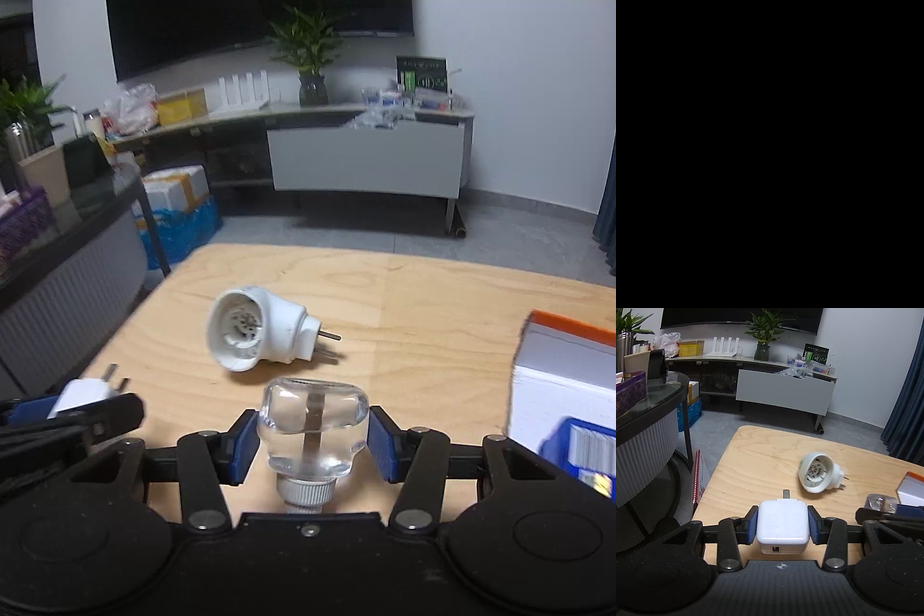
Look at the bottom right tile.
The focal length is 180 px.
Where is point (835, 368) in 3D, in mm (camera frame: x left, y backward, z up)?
(-530, -1284, 788)

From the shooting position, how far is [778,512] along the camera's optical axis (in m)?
0.13

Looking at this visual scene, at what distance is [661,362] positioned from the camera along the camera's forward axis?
45.5 centimetres

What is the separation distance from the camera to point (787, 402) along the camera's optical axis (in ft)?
3.49

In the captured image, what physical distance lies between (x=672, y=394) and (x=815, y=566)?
1.393 feet

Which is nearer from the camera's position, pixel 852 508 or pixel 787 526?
pixel 787 526

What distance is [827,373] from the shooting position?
1.10m

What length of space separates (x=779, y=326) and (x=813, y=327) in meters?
0.26

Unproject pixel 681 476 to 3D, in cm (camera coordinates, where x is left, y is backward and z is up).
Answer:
(38.9, -71.7, -5.9)

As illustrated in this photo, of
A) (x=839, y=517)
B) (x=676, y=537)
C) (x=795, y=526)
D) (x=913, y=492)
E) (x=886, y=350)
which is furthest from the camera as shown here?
(x=886, y=350)

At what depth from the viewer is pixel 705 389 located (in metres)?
1.16

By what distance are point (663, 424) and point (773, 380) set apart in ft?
2.47

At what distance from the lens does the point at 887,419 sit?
4.796 feet

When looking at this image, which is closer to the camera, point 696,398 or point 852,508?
point 852,508

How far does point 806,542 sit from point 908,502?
272mm

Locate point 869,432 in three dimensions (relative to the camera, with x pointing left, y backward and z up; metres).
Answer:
(-0.940, -1.517, 0.291)

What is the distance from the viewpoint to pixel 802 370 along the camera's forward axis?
1011 mm

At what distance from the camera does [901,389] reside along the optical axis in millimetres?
1239

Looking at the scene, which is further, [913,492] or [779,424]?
[779,424]

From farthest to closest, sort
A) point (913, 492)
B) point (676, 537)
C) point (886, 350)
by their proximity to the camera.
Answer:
point (886, 350) → point (913, 492) → point (676, 537)

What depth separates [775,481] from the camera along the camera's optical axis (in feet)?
0.85

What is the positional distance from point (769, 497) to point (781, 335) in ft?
4.65

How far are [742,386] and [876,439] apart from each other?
1.24 meters
